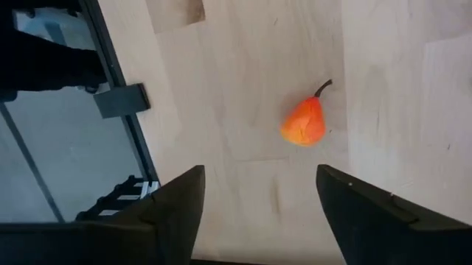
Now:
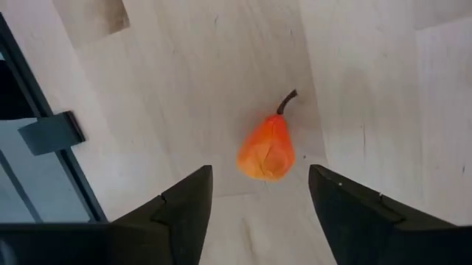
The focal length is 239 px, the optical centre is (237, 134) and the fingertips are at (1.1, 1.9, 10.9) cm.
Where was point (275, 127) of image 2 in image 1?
[313, 106]
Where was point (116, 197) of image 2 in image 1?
[167, 157]
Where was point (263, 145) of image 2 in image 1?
[303, 118]
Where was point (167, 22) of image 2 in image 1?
[236, 20]
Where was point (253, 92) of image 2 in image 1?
[297, 78]
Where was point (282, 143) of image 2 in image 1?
[317, 118]
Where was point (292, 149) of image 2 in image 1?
[323, 124]
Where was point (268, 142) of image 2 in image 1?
[307, 117]
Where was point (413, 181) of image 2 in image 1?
[411, 154]
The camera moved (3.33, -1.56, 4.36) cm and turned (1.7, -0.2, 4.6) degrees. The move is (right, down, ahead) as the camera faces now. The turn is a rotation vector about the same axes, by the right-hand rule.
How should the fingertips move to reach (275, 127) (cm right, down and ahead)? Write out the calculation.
Match in image 1: (313, 106)
Lens distortion: small
With the camera's turn undone = (313, 106) rotated by (-1.7, 0.2, -4.6) degrees = (311, 107)
Disparity in x = 311 - 275 = 36 px
Pixels from centre = 311 - 237 = 74 px
Depth = (focal length · move right - pixels from centre · move ahead) / disparity = (239 · 3.33 - 74 · 4.36) / 36 = (795.87 - 322.64) / 36 = 473.23 / 36 = 13.1 cm
Right of the camera = (x - centre x) · depth / focal length = (275 - 237) · 13.1 / 239 = 2.1 cm
Down from the camera = (y - centre y) · depth / focal length = (127 - 134) · 13.1 / 239 = -0.4 cm
Offset = (right, down, depth) - fingertips = (2.1, -0.4, 13.1) - (1.1, 1.9, 10.9) = (1.0, -2.3, 2.2) cm
Between the fingers? no
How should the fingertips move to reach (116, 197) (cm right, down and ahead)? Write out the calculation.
Match in image 1: (167, 157)
Lens distortion: small
With the camera's turn undone = (167, 157) rotated by (-1.7, 0.2, -4.6) degrees = (170, 170)
Disparity in x = 170 - 116 = 54 px
Pixels from centre = 170 - 237 = -67 px
Depth = (focal length · move right - pixels from centre · move ahead) / disparity = (239 · 3.33 - (-67) · 4.36) / 54 = (795.87 - (-292.12)) / 54 = 1087.99 / 54 = 20.1 cm
Right of the camera = (x - centre x) · depth / focal length = (116 - 237) · 20.1 / 239 = -10.2 cm
Down from the camera = (y - centre y) · depth / focal length = (197 - 134) · 20.1 / 239 = 5.3 cm
Offset = (right, down, depth) - fingertips = (-10.2, 5.3, 20.1) - (1.1, 1.9, 10.9) = (-11.3, 3.4, 9.2) cm
Between the fingers? no
